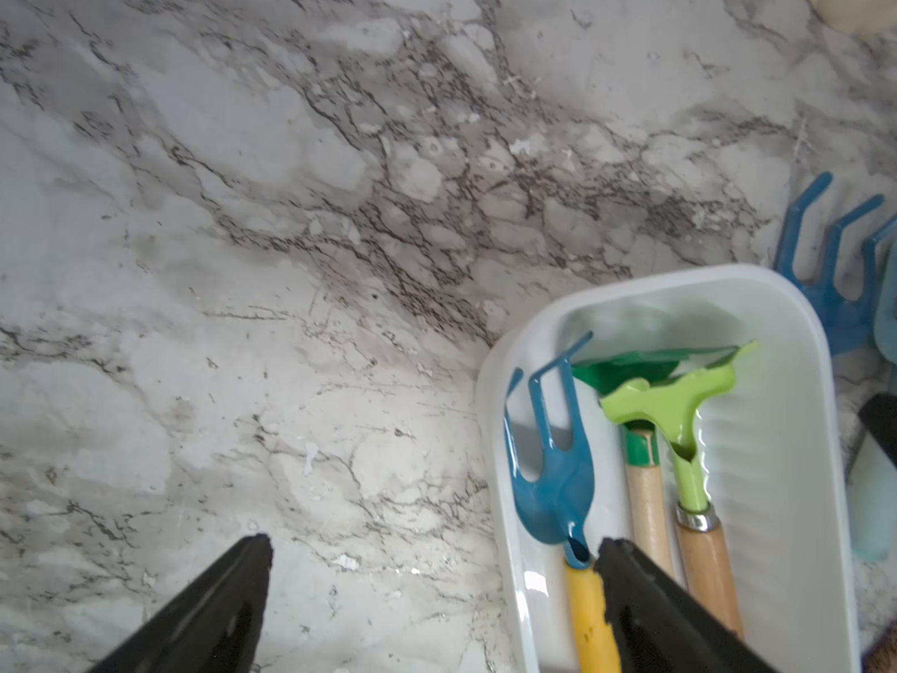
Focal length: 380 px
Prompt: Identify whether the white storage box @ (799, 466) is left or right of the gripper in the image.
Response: right

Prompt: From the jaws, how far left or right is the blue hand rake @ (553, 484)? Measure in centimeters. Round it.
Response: 6 to the right

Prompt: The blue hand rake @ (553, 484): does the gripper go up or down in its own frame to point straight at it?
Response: down

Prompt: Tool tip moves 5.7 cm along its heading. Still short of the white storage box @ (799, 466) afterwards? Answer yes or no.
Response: yes

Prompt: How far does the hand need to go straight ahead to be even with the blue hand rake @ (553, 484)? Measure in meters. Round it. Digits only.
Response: 0.08

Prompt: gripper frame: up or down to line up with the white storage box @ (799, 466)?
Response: down

